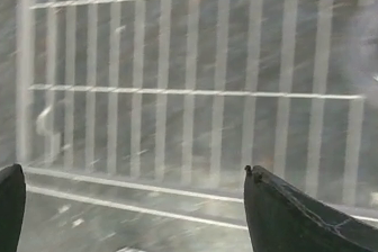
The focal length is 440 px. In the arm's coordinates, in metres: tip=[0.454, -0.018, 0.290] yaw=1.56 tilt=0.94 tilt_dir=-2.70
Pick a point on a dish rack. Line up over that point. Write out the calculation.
Dish rack: pixel (150, 28)
Spot straight below the gripper: (294, 130)
Offset right in the picture: about -0.142 m
Offset up in the picture: about 0.099 m
Picture right, in the arm's axes = (cos(yaw), sin(yaw)) = (cos(1.56), sin(1.56)) = (0.011, 1.000)
Picture up, in the arm's axes = (-sin(yaw), cos(yaw)) = (-1.000, 0.011)
Move = offset right * picture right + offset up * picture up = -0.142 * (0.011, 1.000) + 0.099 * (-1.000, 0.011) = (-0.101, -0.141) m
New position = tip + move = (0.454, -0.018) + (-0.101, -0.141) = (0.353, -0.159) m
Length of the move = sqrt((-0.101)^2 + (-0.141)^2) = 0.173 m
Lined up before moving (within 0.02 m)? 0.173 >= 0.02, so no
